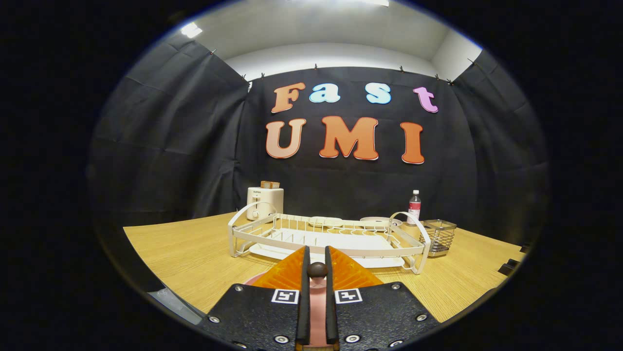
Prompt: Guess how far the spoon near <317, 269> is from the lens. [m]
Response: Along the camera's viewing axis, the spoon near <317, 269> is 0.098 meters out.

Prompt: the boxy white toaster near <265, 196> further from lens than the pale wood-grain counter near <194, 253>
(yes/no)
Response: Yes

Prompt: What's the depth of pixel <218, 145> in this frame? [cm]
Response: Seen from the camera, pixel <218, 145> lies at a depth of 94.0 centimeters.

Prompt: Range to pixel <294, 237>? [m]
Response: Along the camera's viewing axis, pixel <294, 237> is 0.449 meters out.

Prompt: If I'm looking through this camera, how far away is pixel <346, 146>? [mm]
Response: Seen from the camera, pixel <346, 146> lies at a depth of 918 millimeters.

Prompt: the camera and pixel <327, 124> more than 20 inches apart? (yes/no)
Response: Yes

